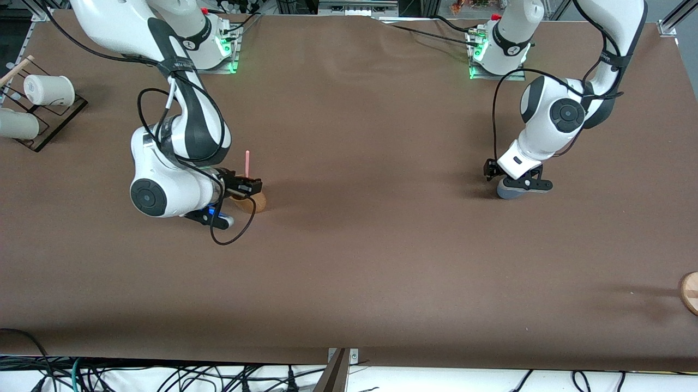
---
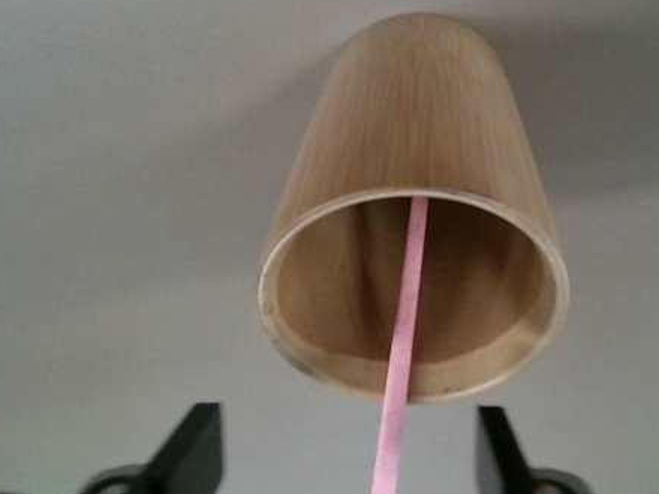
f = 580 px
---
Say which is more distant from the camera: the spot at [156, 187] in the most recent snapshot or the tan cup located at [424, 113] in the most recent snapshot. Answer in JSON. {"estimate": "spot at [156, 187] in the most recent snapshot"}
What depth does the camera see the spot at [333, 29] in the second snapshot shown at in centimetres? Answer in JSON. {"estimate_cm": 24.2}
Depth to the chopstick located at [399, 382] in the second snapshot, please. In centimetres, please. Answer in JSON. {"estimate_cm": 17.8}
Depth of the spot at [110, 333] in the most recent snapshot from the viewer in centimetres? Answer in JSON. {"estimate_cm": 38.6}
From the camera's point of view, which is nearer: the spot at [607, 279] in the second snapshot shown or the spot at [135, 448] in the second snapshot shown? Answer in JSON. {"estimate": "spot at [607, 279] in the second snapshot shown"}
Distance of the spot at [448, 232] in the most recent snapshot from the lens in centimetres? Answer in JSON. {"estimate_cm": 22.5}
